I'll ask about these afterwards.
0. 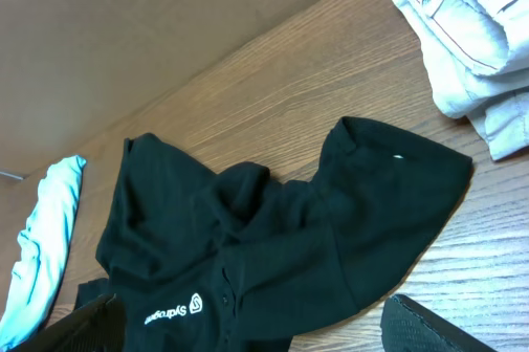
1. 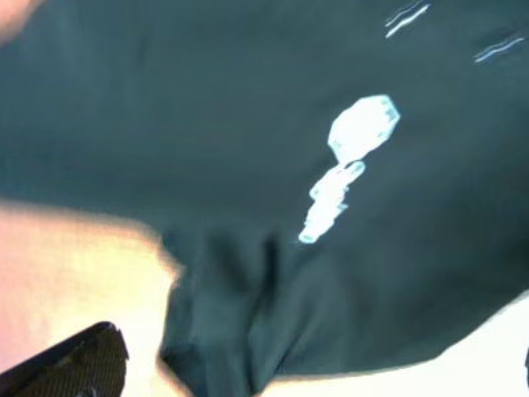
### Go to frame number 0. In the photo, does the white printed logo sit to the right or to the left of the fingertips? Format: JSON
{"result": "left"}

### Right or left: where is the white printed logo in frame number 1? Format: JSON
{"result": "right"}

